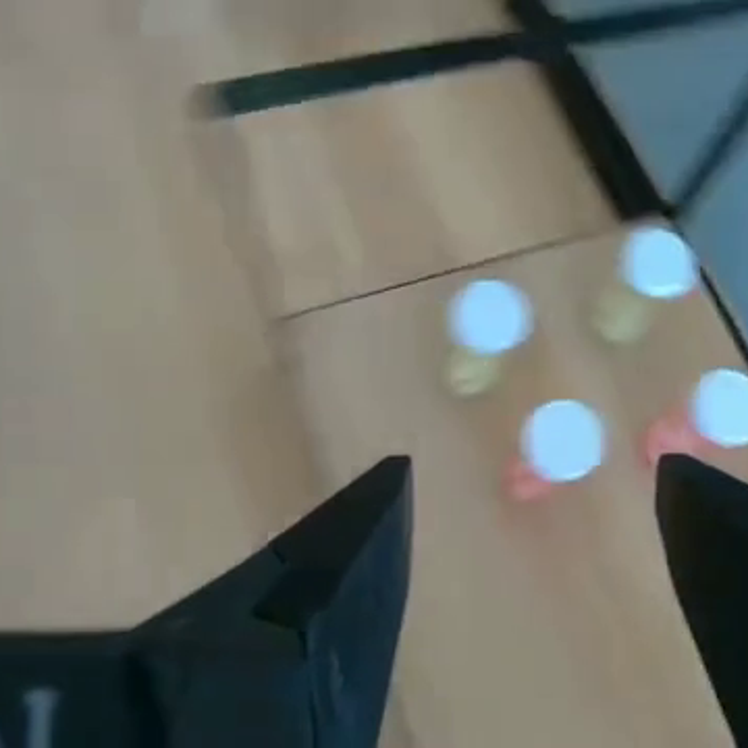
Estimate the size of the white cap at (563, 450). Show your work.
Actual span ~ 2.6 cm
Endpoints: (563, 399), (563, 481)
Span in the image = 481 - 399 = 82 px
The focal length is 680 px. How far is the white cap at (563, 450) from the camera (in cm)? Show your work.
Depth = focal length * actual span / span in the image = 680 * 2.6 / 82 = 21.6 cm
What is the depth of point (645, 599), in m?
0.26
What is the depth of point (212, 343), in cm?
32.7
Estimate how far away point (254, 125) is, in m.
0.38
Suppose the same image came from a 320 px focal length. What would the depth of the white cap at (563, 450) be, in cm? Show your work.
Depth = focal length * actual span / span in the image = 320 * 2.6 / 82 = 10.1 cm
